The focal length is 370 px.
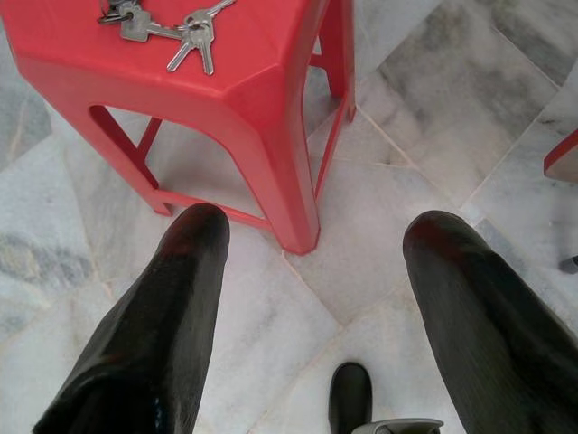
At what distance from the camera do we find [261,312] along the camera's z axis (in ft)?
2.14

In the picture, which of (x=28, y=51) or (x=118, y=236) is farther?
(x=118, y=236)

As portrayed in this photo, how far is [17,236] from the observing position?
0.74m

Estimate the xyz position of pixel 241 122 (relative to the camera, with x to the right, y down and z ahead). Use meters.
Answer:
(-0.037, -0.075, 0.289)

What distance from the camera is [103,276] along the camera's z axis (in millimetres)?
699

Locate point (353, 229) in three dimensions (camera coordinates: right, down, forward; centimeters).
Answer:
(12.0, 2.1, 67.9)

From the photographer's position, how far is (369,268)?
65.8cm

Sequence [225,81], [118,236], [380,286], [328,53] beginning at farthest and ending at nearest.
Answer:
[118,236] > [380,286] > [328,53] > [225,81]

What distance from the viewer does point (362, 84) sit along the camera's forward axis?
2.476 feet

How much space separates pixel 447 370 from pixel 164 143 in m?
0.76

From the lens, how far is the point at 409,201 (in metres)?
0.68

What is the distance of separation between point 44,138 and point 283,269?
0.59 metres

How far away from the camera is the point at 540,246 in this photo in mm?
645

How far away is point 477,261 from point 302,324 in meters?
0.60

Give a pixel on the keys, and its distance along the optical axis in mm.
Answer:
(176, 28), 278 mm

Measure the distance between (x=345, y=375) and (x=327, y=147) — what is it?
37.7 cm

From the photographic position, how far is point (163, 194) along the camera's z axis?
0.60 metres
